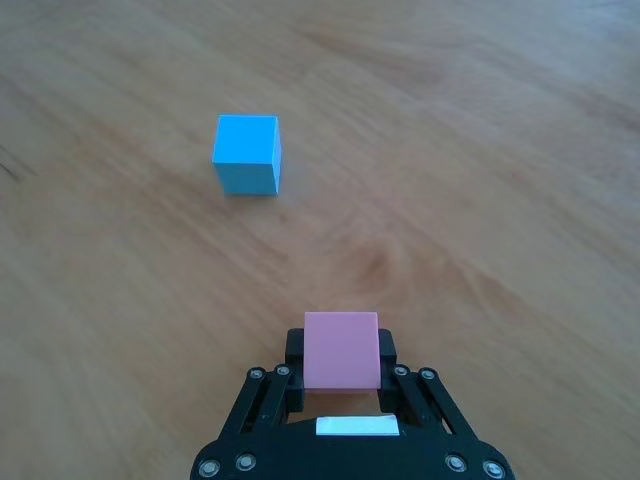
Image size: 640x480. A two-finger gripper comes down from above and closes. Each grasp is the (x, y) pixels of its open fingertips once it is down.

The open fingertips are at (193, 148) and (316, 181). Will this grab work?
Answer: Yes

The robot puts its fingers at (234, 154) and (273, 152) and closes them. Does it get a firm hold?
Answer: No

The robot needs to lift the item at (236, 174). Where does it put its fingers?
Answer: [[207, 165], [299, 166]]

